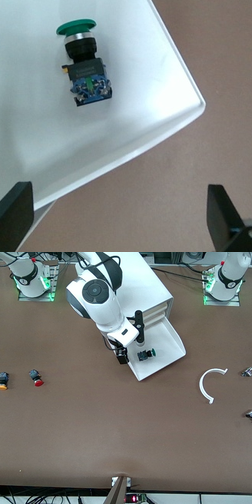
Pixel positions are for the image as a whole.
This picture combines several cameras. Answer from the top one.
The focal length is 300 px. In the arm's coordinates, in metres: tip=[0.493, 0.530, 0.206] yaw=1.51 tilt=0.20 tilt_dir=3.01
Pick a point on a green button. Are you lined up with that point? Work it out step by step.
Green button: at (82, 63)
Spot straight below the gripper: (128, 159)
Offset right in the image ≈ -0.042 m
Offset up in the image ≈ 0.089 m
Image right, in the arm's axes = (cos(yaw), sin(yaw)) = (cos(1.51), sin(1.51)) = (0.061, 0.998)
Image up, in the arm's axes = (-sin(yaw), cos(yaw)) = (-0.998, 0.061)
Move = offset right × image right + offset up × image up = -0.042 × (0.061, 0.998) + 0.089 × (-0.998, 0.061) = (-0.091, -0.036) m
New position = tip + move = (0.493, 0.530) + (-0.091, -0.036) = (0.402, 0.494) m
Length of the move = √((-0.091)² + (-0.036)²) = 0.098 m
Lined up (within 0.02 m)? 0.098 ≥ 0.02, so no
